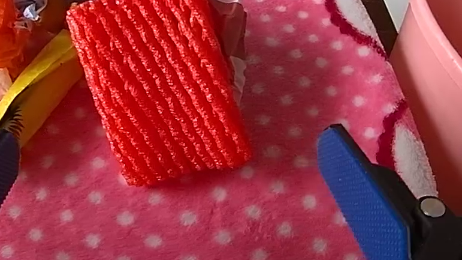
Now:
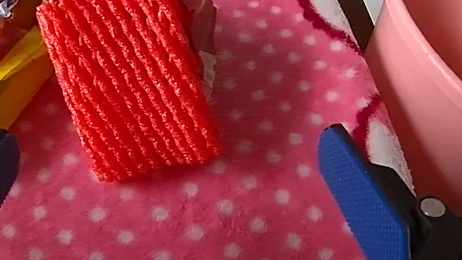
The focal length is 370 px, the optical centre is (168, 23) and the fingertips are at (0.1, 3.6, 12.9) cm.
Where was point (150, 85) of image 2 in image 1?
[182, 90]
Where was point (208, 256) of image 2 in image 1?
out of view
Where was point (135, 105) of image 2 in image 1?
[166, 110]
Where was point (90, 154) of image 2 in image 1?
[120, 158]
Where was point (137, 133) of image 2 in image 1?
[167, 138]
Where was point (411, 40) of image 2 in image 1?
[437, 45]
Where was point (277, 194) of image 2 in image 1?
[304, 199]
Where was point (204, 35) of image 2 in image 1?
[234, 40]
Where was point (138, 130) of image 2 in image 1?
[169, 135]
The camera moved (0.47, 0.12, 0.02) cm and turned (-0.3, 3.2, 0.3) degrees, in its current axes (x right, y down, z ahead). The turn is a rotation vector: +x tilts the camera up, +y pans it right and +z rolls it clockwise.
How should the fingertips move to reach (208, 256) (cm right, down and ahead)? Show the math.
In image 1: out of view, so can't triangulate
Estimated depth ≈ 13.7 cm
Right of the camera ≈ 1.7 cm
Down from the camera ≈ 10.1 cm
Offset = (right, down, depth) - fingertips = (1.7, 10.1, 13.7) - (0.1, 3.6, 12.9) = (1.6, 6.5, 0.8) cm
Between the fingers? no
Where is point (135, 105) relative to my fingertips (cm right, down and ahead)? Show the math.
In image 1: (166, 110)
Lens distortion: small
Without the rotation = (166, 110) rotated by (0.3, -3.2, -0.3) degrees = (146, 108)
Parallax in x = 146 - 135 = 11 px
Pixels from centre = 146 - 168 = -22 px
Depth = (focal length * move right - pixels from centre * move ahead) / parallax = (370 * 0.47 - (-22) * 0.02) / 11 = (173.9 - (-0.44)) / 11 = 174.34 / 11 = 15.8 cm
Right of the camera = (x - centre x) * depth / focal length = (135 - 168) * 15.8 / 370 = -1.4 cm
Down from the camera = (y - centre y) * depth / focal length = (105 - 23) * 15.8 / 370 = 3.5 cm
Offset = (right, down, depth) - fingertips = (-1.4, 3.5, 15.8) - (0.1, 3.6, 12.9) = (-1.5, -0.1, 2.9) cm
Between the fingers? no
